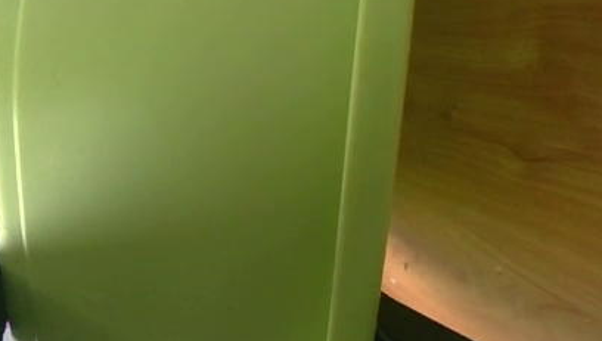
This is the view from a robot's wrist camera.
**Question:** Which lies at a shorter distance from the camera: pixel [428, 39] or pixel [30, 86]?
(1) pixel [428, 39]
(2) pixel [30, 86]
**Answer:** (2)

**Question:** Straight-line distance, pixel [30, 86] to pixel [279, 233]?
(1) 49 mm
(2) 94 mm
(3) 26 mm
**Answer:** (1)

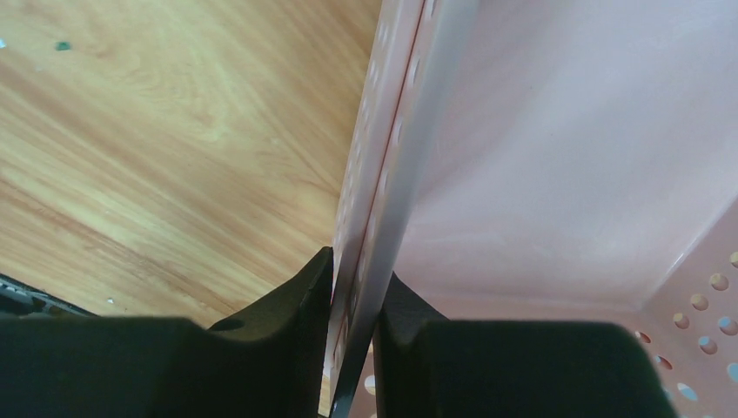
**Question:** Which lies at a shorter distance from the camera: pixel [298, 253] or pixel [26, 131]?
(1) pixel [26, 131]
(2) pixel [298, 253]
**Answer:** (1)

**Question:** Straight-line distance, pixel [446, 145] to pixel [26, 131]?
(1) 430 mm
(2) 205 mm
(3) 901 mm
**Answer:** (2)

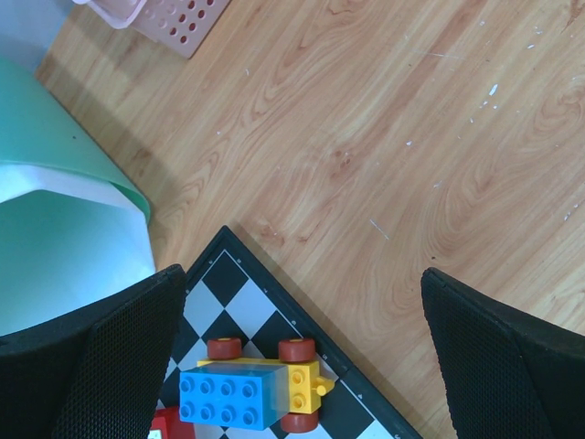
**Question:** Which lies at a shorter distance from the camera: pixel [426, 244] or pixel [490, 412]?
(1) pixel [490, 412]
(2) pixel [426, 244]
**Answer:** (1)

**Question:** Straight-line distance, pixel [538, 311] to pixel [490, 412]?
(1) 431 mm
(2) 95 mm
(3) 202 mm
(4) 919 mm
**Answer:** (3)

